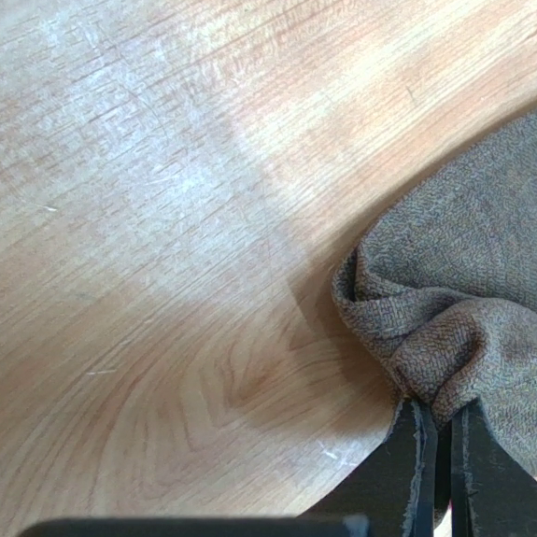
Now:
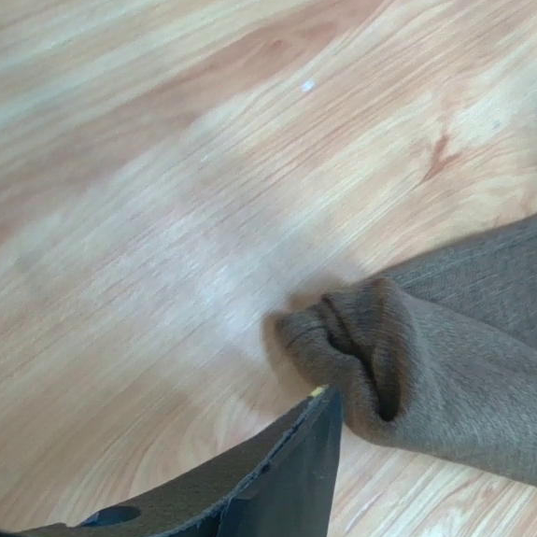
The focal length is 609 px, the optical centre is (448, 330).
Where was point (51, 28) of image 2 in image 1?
out of view
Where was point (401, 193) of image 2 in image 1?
[511, 42]
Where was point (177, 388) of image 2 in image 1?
[189, 292]
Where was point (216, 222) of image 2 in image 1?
[272, 33]
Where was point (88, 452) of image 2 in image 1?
[46, 385]
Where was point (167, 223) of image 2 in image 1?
[198, 19]
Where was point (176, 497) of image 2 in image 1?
on the gripper
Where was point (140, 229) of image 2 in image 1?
[153, 19]
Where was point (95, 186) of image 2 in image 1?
out of view
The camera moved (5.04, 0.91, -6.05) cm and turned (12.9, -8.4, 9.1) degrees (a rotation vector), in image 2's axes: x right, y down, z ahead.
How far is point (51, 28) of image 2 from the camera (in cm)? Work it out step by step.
Same point in image 1: out of view, so can't triangulate
Depth by eye ≈ 16.0 cm
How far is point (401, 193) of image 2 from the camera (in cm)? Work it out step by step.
Same point in image 1: (511, 42)
Lens distortion: small
With the camera's turn undone = (511, 42) rotated by (-12.9, 8.4, -9.1) degrees = (561, 179)
Parallax in x = 561 - 401 = 160 px
Pixels from centre = 561 - 448 = 113 px
Depth = (focal length * move right - pixels from centre * move ahead) / parallax = (609 * 5.04 - 113 * (-6.05)) / 160 = (3069.36 - (-683.65)) / 160 = 3753.01 / 160 = 23.5 cm
